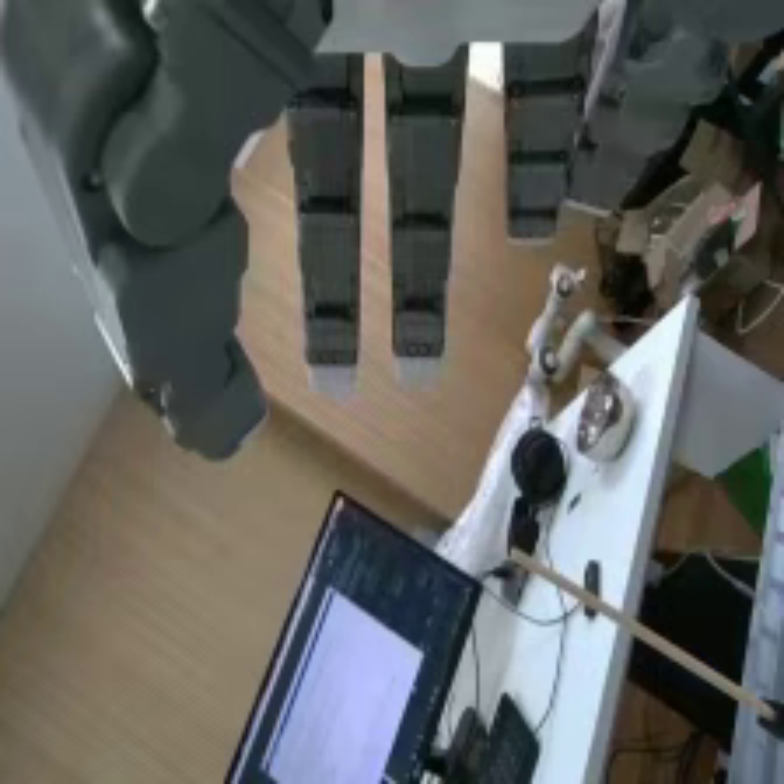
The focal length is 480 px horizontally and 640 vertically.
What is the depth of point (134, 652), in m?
2.41
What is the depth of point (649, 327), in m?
2.68
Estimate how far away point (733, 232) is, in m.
1.85
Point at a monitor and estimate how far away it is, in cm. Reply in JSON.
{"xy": [362, 666], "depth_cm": 91.3}
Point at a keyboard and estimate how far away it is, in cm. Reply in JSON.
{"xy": [509, 754], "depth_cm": 70.9}
